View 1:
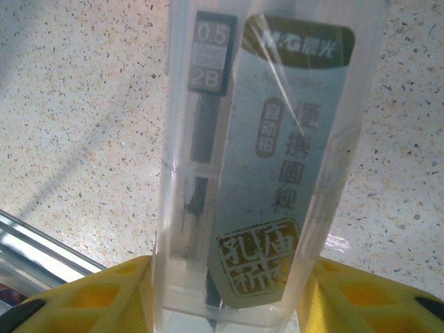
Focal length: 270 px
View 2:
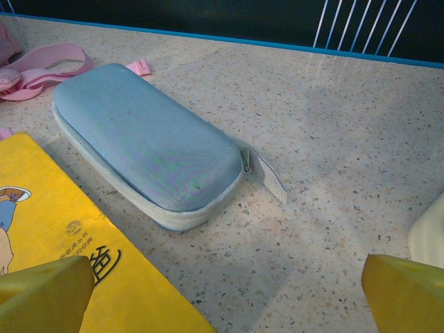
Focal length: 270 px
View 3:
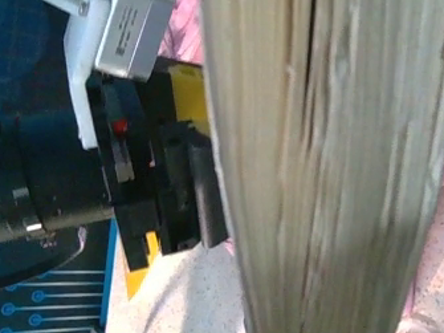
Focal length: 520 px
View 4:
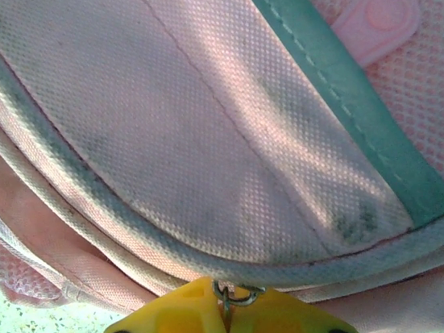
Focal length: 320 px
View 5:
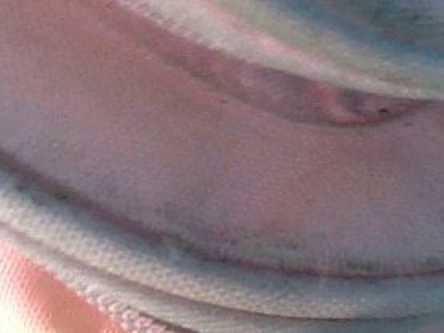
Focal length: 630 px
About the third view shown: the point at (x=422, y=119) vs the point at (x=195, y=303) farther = The point at (x=195, y=303).
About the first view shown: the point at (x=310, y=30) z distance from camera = 0.05 meters.
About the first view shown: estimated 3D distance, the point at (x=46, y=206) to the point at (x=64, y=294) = 0.26 meters.
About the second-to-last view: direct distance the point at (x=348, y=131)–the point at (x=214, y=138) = 0.03 meters.
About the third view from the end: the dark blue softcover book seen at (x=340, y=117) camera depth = 0.05 meters.
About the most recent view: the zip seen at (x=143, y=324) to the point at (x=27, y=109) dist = 0.03 meters.
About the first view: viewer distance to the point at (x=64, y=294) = 0.07 meters.
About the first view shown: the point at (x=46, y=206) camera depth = 0.28 meters.
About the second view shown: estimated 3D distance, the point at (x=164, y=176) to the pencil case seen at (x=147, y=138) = 0.03 meters.
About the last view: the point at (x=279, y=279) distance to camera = 0.07 meters.
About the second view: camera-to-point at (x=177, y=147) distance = 0.18 meters.
